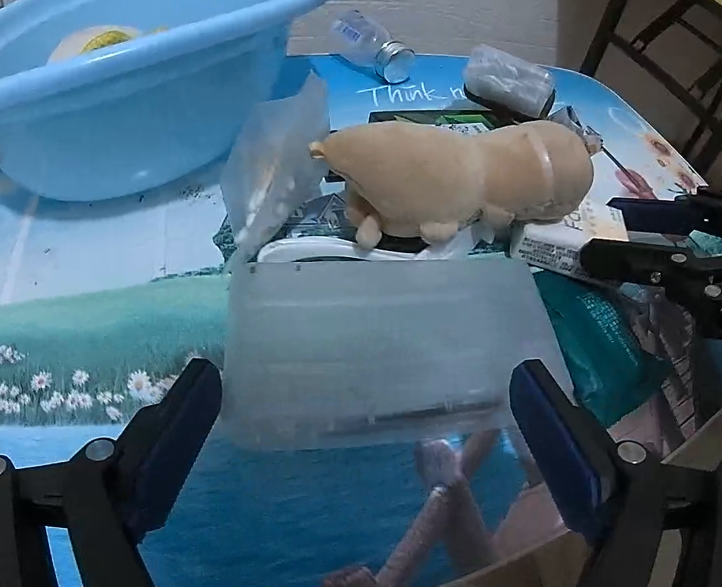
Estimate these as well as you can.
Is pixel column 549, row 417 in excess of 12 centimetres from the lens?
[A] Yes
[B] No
B
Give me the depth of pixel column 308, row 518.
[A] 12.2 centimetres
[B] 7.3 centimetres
A
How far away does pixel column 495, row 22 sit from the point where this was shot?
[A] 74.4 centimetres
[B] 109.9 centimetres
A
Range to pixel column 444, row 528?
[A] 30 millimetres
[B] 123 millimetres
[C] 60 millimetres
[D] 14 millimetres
B
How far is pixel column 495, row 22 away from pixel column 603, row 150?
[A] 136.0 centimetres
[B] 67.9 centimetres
B
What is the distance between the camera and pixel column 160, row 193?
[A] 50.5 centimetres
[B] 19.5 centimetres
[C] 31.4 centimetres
B
